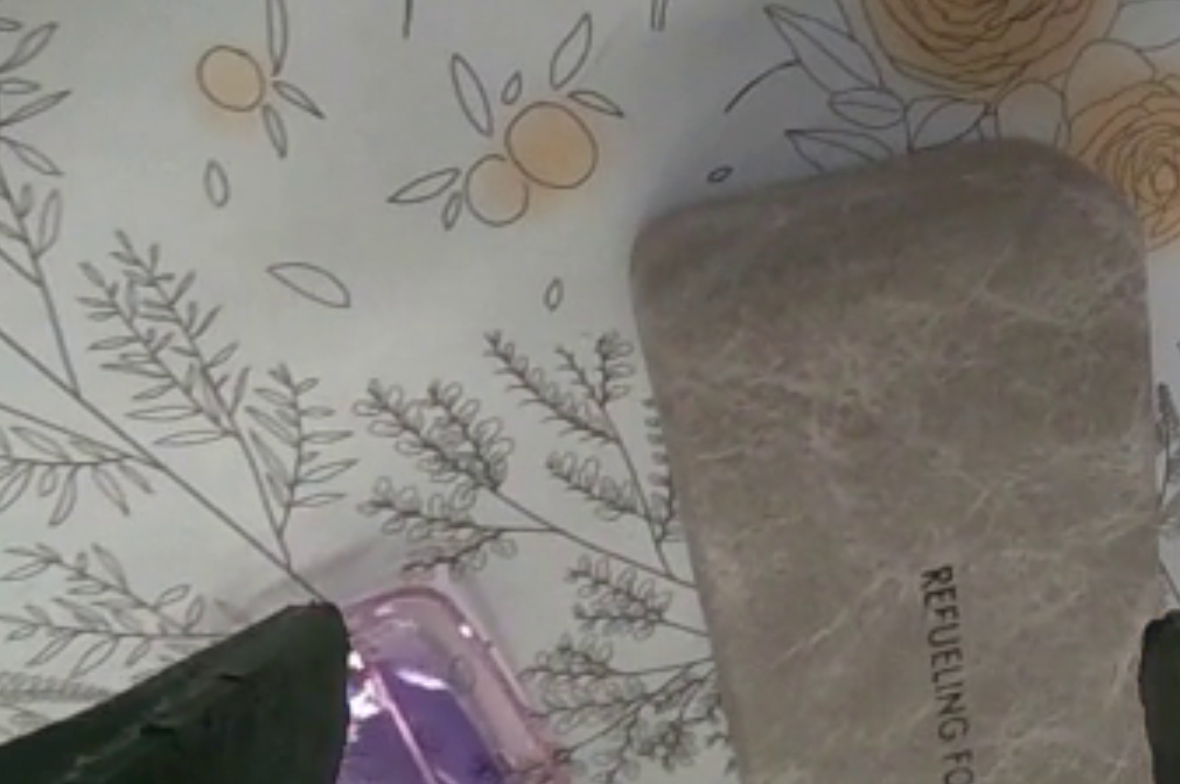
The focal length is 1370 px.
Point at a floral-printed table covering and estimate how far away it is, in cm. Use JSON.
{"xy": [194, 22], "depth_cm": 17.4}
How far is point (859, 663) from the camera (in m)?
0.196
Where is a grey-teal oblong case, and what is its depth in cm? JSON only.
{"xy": [901, 379], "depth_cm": 17.5}
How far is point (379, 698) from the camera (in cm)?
21.8
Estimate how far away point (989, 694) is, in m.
0.202
